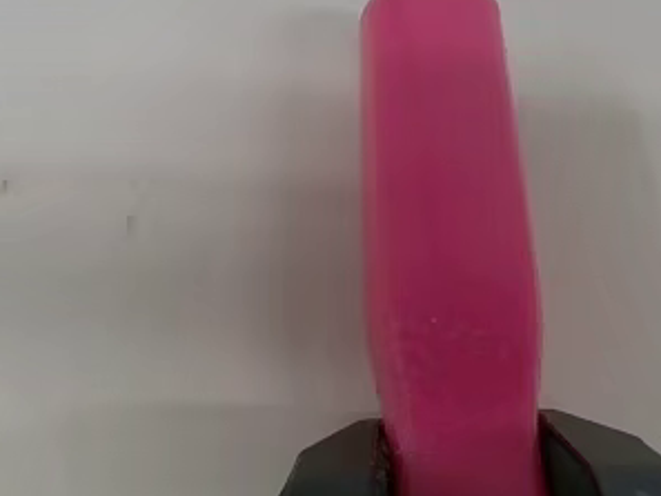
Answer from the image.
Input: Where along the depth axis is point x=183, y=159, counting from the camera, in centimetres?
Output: The distance between the lens and point x=183, y=159 is 12.2 cm.
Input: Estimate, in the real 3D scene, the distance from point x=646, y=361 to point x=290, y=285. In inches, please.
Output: The real-world distance between point x=646, y=361 and point x=290, y=285 is approximately 1.8 in.
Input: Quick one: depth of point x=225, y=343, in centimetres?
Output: In this image, the depth of point x=225, y=343 is roughly 10.6 cm.
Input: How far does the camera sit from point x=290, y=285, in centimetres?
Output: From where the picture was taken, point x=290, y=285 is about 11.1 cm away.
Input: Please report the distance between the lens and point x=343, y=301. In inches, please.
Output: The camera sees point x=343, y=301 at a depth of 4.4 in.
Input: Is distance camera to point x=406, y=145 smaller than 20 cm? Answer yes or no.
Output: Yes
